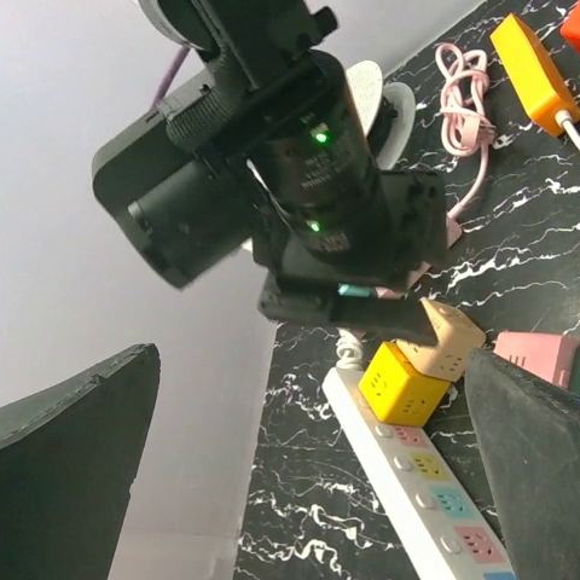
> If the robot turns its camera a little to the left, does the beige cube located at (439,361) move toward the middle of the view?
no
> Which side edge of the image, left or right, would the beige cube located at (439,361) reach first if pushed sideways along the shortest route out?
right
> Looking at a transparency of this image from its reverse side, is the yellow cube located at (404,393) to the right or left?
left
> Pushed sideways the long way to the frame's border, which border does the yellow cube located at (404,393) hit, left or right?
left
